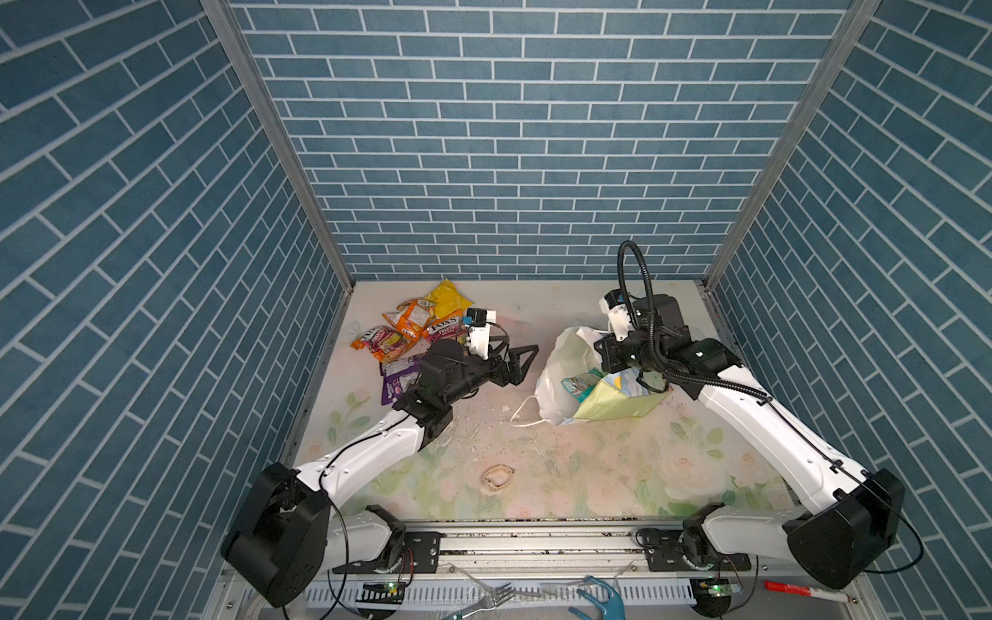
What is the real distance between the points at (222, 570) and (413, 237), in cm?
87.8
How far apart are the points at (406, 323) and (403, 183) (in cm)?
37.7
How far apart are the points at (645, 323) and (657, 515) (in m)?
0.47
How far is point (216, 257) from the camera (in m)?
0.73
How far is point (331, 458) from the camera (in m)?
0.48
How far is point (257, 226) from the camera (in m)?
0.84
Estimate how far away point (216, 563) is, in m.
0.72
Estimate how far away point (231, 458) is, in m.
0.76
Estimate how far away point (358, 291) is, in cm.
123.0
